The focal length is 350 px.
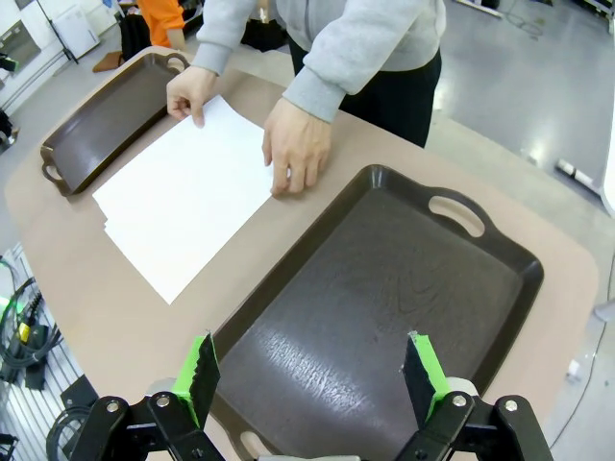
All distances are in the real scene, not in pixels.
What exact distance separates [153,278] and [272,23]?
2334 mm

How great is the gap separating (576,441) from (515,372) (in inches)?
42.73

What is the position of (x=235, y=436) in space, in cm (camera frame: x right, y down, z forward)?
(-8.0, 21.5, 33.4)

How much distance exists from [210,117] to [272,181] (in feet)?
0.810

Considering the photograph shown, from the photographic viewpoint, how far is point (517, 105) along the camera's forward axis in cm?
170.0

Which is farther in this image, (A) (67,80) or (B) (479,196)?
(A) (67,80)

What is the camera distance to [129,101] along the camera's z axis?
69.7 cm

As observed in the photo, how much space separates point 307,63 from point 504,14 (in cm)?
305.1

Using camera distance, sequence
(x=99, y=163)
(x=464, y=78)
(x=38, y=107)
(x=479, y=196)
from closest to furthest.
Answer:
1. (x=479, y=196)
2. (x=99, y=163)
3. (x=464, y=78)
4. (x=38, y=107)

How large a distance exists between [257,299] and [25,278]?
710 millimetres

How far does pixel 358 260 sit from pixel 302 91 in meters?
0.239

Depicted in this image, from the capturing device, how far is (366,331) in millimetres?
395

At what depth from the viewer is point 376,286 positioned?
1.377 feet

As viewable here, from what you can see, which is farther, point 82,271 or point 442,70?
point 442,70

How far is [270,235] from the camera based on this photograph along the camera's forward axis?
1.570 feet

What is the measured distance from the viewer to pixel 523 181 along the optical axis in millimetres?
1450

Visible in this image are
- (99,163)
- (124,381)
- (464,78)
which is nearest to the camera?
(124,381)

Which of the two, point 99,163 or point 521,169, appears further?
point 521,169

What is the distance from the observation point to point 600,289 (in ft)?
3.754

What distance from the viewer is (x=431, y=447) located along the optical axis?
0.070 m

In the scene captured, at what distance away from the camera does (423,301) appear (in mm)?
402

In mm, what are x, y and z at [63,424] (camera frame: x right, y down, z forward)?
(-487, 367, 494)

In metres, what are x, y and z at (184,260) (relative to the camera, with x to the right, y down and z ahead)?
(-0.178, 0.029, 0.479)
